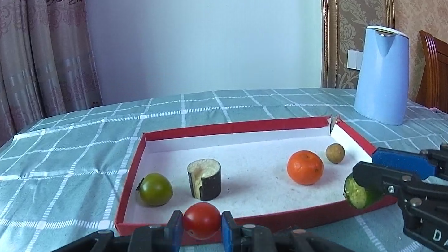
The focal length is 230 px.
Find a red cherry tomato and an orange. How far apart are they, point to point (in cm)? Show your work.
Red cherry tomato: pixel (202, 221), depth ~ 14.2 cm
Orange: pixel (305, 165), depth ~ 24.9 cm
Gap across the image ~ 12.3 cm
Depth gap = 24.9 - 14.2 = 10.7 cm
Distance = sqrt(gap across the image**2 + depth gap**2) = sqrt(12.3**2 + 10.7**2) = 16.3 cm
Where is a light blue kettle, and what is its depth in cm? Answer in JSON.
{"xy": [382, 91], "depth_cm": 40.5}
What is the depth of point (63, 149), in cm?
39.8
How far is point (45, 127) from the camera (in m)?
0.542
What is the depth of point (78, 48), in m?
1.061
